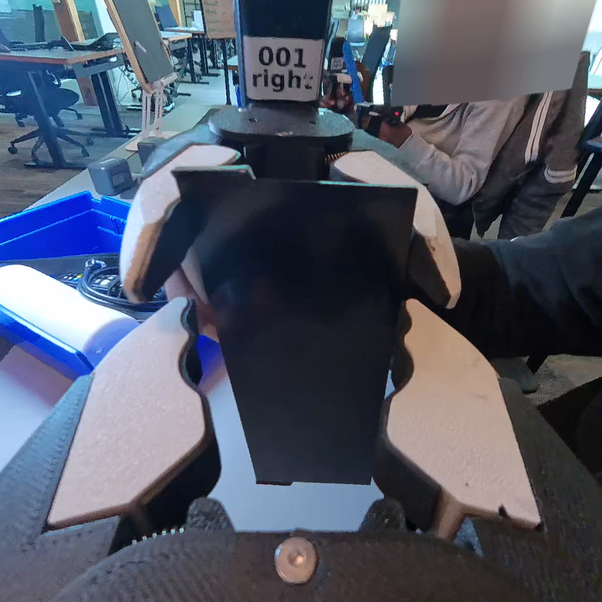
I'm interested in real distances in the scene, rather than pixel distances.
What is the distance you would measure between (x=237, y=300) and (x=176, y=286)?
3.6cm

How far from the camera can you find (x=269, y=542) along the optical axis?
50 millimetres

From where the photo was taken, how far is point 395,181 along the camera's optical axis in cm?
14.2

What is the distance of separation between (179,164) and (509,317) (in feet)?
1.14

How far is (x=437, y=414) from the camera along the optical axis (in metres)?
0.08

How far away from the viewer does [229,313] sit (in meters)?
0.13

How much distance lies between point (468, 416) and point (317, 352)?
2.80 inches

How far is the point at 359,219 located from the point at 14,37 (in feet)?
17.90

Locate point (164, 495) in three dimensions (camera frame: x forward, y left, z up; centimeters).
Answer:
(6.2, 2.5, -3.6)

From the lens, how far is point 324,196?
10.5cm

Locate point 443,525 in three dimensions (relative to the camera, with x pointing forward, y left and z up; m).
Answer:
(0.061, -0.026, -0.041)

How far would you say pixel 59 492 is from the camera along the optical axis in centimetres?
5.9

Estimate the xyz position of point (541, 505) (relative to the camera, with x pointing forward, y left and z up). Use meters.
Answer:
(0.059, -0.042, -0.036)

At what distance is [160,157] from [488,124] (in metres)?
1.00

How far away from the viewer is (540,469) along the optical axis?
0.07 meters

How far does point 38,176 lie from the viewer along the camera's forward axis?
2.78 m

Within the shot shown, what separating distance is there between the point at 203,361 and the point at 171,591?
0.36 meters

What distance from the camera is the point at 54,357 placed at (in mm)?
325
